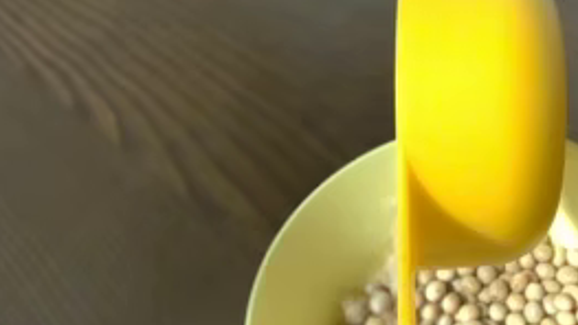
The camera is separated from point (449, 121) by 0.114m.
The camera is separated from point (245, 42) by 0.446m.
The camera is separated from point (341, 258) by 0.239m.
